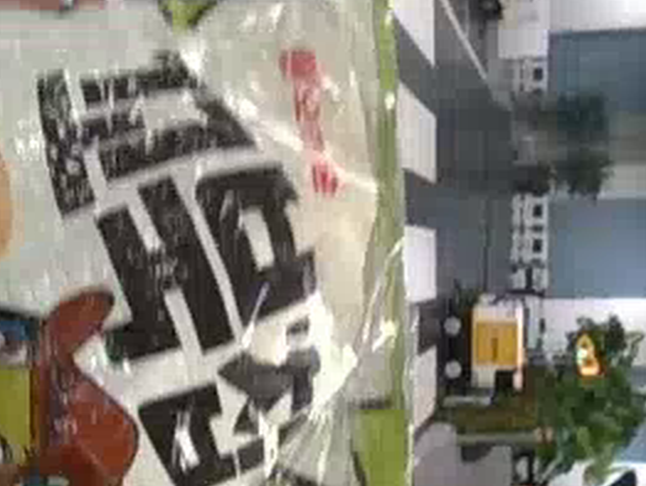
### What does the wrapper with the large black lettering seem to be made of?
It seems to be made of thin, shiny plastic.

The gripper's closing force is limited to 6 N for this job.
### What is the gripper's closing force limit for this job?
6 N

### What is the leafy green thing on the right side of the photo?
A plant

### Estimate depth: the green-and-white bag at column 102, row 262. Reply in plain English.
Close to 220 mm.

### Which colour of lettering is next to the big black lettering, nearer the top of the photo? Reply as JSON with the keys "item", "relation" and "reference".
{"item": "red lettering", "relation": "next to", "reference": "big black lettering"}

